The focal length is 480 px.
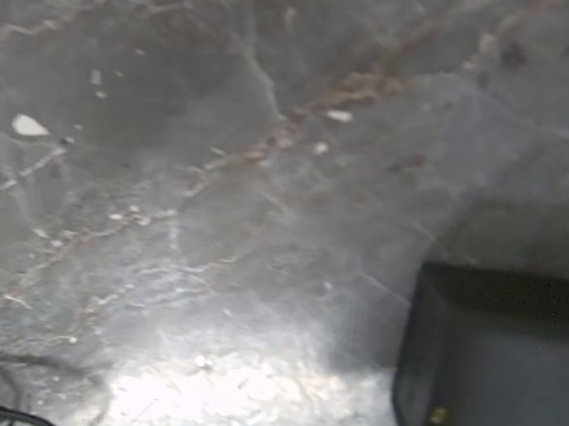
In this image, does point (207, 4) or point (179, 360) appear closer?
point (207, 4)

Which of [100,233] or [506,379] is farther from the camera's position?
[100,233]

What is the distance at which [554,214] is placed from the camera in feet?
0.381

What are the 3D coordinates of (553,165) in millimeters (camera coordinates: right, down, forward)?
(49, -8, 114)

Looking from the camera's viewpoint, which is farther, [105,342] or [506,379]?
[105,342]

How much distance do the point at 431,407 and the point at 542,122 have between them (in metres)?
0.056

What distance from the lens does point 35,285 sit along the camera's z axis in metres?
0.123

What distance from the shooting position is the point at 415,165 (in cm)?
11.4

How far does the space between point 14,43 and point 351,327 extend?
0.106m

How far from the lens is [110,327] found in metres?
0.125

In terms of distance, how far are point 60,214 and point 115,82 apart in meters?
0.036

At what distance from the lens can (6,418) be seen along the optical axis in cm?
13.2

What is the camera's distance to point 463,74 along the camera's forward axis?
110 mm

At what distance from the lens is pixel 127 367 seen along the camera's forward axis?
5.05 inches

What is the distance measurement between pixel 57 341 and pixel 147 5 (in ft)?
0.293

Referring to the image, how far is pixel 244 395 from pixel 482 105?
8.3cm

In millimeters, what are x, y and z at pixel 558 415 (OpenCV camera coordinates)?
(45, 34, 98)

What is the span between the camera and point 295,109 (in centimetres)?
11.2

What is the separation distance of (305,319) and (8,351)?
90mm

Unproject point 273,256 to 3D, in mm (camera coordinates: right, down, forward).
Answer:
(-4, 10, 119)

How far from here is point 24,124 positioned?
0.368ft
